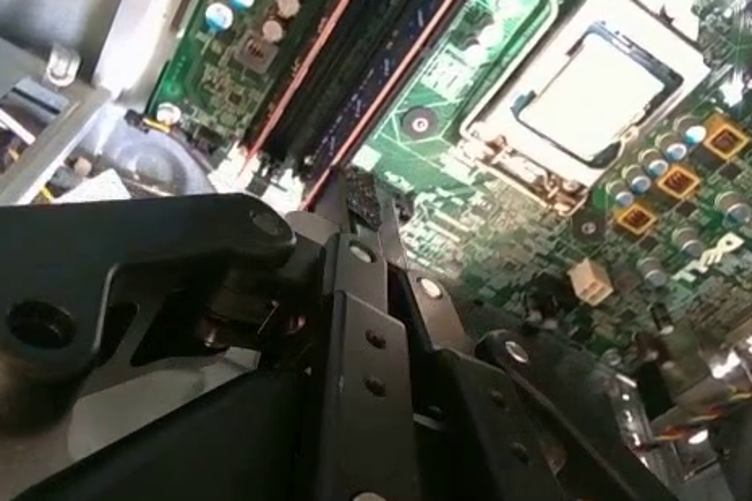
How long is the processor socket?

6.8 cm

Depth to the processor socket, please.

19.2 cm

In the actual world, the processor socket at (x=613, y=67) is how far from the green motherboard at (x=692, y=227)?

7.6 cm

